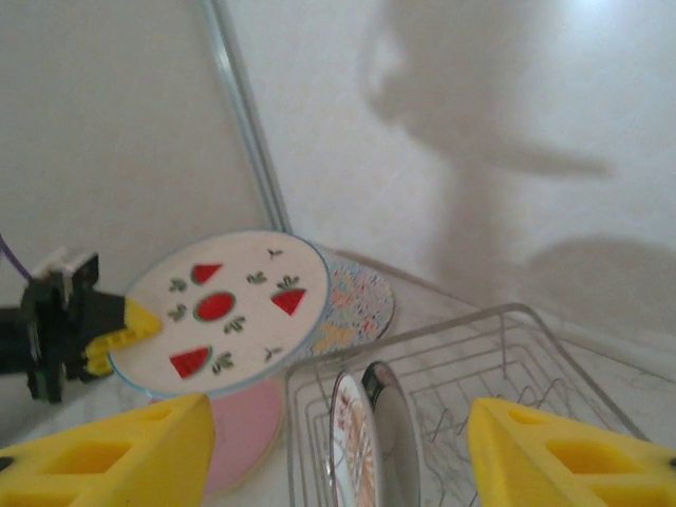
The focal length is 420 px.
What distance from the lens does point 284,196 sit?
90.9cm

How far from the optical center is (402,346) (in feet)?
2.066

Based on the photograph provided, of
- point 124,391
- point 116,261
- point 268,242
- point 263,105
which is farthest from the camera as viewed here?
point 263,105

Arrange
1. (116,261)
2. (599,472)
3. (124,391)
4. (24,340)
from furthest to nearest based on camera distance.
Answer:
(116,261) > (124,391) > (24,340) > (599,472)

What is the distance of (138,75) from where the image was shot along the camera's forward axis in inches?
26.60

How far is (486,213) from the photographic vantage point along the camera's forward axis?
1.816ft

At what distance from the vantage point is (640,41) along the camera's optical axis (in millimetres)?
347

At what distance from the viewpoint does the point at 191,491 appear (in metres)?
0.083

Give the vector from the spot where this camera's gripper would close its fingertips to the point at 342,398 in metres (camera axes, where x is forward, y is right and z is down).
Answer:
(0.366, 0.005, 0.121)

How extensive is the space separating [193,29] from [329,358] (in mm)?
605

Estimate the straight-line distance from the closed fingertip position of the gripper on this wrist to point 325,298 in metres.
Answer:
0.273

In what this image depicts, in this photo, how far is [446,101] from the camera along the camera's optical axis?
0.504 m

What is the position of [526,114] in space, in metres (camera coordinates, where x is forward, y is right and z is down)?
(0.445, 0.203, -0.153)

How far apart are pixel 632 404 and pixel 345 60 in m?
0.569

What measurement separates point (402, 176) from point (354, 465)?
398 mm

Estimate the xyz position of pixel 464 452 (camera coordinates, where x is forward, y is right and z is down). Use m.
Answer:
(0.481, 0.147, 0.228)

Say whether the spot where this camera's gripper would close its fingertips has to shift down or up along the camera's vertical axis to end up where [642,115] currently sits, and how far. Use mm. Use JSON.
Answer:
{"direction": "up", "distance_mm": 164}

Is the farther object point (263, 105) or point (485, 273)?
point (263, 105)

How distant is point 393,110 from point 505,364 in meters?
0.378

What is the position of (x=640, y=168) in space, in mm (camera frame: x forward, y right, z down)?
(397, 292, -85)

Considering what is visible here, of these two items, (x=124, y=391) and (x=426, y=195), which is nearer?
(x=426, y=195)

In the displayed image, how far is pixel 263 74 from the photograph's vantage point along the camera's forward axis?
73.1 cm

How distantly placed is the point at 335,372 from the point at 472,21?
1.565 ft

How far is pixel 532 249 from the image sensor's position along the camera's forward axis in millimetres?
535

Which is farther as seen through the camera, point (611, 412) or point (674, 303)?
point (611, 412)

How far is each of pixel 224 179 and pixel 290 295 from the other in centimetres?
53.6

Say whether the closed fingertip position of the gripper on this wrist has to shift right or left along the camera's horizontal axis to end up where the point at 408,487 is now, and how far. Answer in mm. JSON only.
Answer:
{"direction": "right", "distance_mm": 57}
